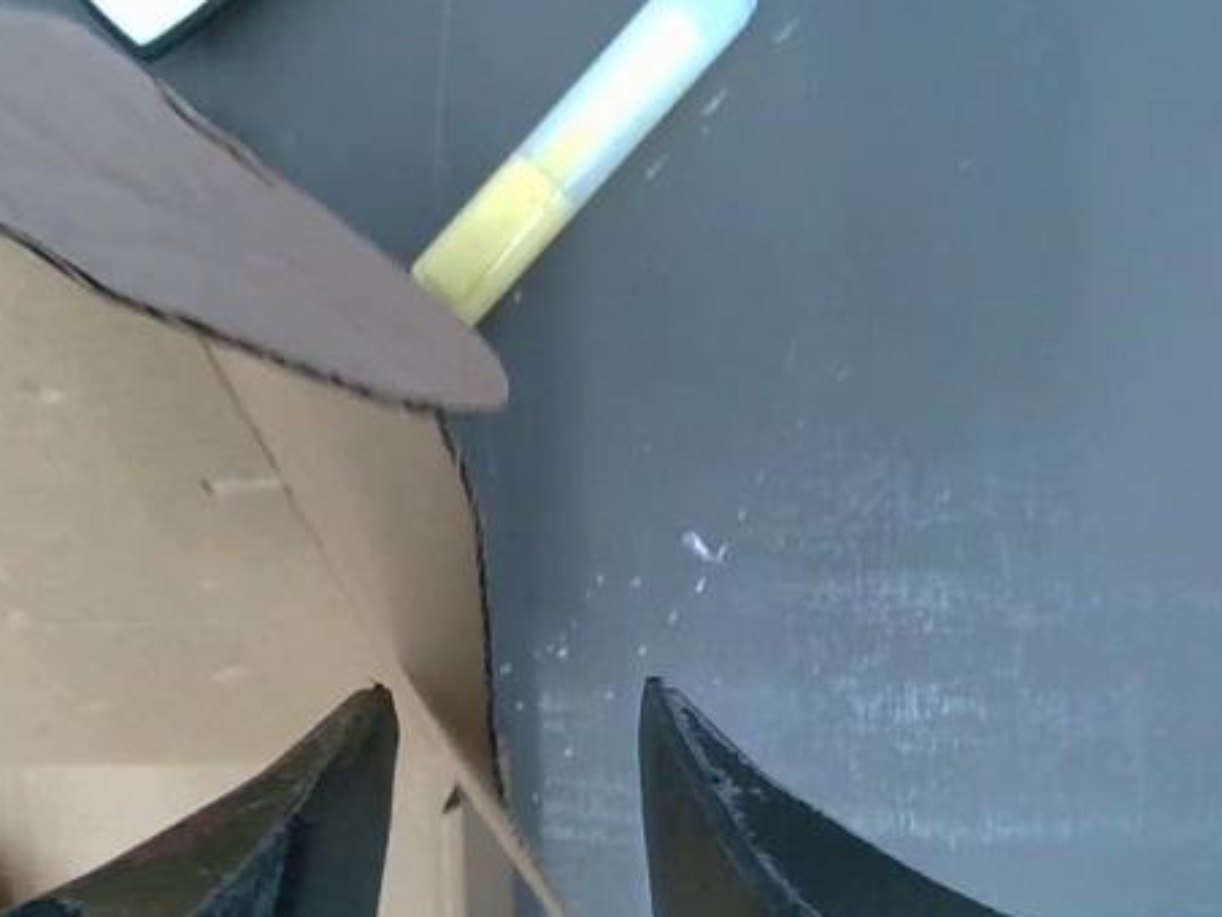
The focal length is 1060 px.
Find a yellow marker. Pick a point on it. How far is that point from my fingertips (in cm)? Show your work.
Where the fingertips would meet: pixel (516, 708), depth ~ 14.9 cm
Yellow marker: pixel (701, 6), depth ~ 27.9 cm
Forward = object depth - fingertip depth = 27.9 - 14.9 = 13.0 cm
Right of the fingertips ~ 4.6 cm
Down from the fingertips ~ -16.8 cm
Total distance = sqrt(forward**2 + right**2 + down**2) = sqrt(13.0**2 + 4.6**2 + (-16.8)**2) = 21.7 cm
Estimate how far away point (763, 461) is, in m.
0.296
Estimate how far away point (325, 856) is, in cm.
10.0
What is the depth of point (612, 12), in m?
0.293
